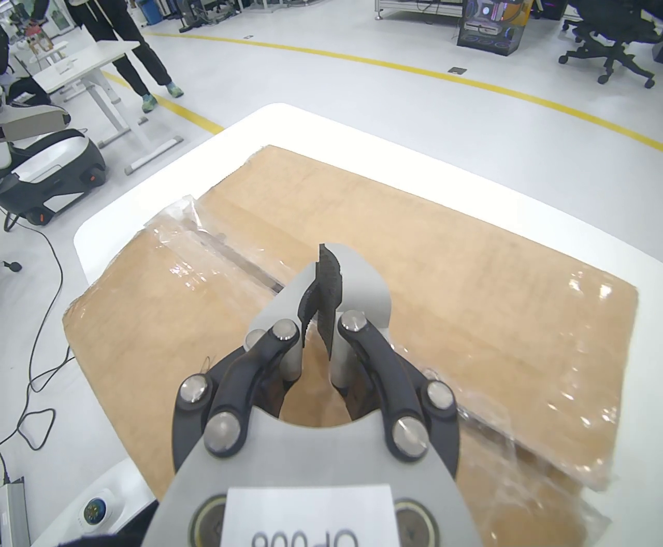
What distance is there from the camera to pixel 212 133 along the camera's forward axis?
6.017 ft

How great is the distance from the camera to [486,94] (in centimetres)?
155.9

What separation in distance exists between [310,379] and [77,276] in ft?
5.706

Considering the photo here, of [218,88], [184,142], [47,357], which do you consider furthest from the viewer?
[218,88]

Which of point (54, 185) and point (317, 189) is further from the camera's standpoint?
point (54, 185)

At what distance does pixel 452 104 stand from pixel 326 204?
1.892m

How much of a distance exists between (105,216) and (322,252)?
1.989 ft

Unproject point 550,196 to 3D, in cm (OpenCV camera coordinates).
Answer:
(107.5, -33.1, 107.2)

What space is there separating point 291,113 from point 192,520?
0.711 metres

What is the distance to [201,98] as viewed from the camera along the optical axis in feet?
7.246

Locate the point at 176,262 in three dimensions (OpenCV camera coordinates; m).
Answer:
(-0.111, -0.003, 0.190)

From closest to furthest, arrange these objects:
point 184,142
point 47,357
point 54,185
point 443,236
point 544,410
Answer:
point 544,410 → point 443,236 → point 47,357 → point 54,185 → point 184,142

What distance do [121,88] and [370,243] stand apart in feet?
13.510

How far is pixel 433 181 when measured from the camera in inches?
16.30

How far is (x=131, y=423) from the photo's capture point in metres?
0.134

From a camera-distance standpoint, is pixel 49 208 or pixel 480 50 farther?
pixel 480 50

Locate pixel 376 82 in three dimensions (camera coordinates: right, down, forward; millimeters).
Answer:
(436, -1421, 1840)

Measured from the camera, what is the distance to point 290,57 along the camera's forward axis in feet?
7.779

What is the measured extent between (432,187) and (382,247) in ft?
1.001

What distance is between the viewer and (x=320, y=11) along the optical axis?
313.8 cm

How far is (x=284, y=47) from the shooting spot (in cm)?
255.6

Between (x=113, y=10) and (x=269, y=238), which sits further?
(x=113, y=10)

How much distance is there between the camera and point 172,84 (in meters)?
2.253
